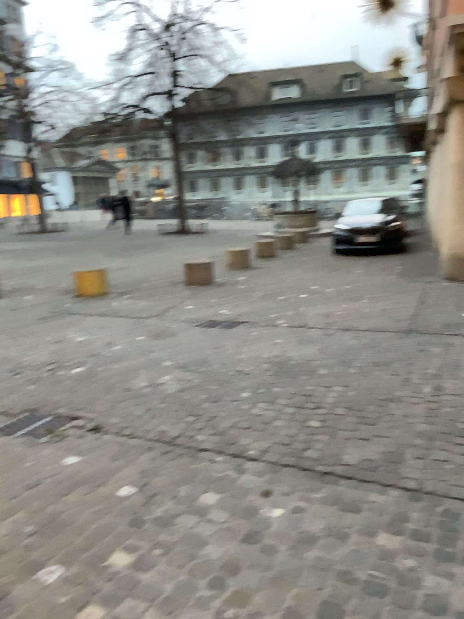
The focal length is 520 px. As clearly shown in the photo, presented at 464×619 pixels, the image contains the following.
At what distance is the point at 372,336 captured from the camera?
4953 millimetres

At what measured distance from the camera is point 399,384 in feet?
12.3

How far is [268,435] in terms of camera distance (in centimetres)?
313

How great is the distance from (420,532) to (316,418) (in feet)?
3.94

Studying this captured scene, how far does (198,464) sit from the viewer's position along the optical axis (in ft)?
9.27

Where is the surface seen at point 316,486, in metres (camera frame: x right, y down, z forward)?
(0.42, 0.90, 2.54)

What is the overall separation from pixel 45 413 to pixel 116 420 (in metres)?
0.59

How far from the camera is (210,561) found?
2.02m

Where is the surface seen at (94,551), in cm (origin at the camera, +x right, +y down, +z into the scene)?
(-56, 102, 213)

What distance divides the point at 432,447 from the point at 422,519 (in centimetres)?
67

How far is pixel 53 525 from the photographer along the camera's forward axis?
2.34 m

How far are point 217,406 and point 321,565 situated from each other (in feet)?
5.64

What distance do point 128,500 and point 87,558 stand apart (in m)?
0.44

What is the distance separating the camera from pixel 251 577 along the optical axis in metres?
1.91

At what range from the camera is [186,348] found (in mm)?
4969

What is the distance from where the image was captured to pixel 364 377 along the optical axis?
3.95m

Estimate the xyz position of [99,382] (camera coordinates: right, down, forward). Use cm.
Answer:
(-108, 65, 423)
